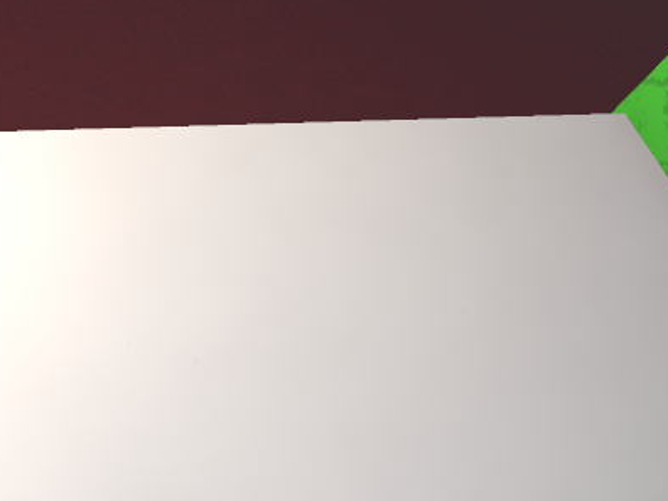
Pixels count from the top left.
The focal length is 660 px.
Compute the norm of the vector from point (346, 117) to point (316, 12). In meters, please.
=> 0.456 meters
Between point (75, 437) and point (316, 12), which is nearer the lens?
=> point (75, 437)
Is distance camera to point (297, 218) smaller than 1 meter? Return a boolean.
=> true
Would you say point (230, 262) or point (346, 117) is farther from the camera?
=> point (346, 117)
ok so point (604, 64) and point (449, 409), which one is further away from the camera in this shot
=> point (604, 64)
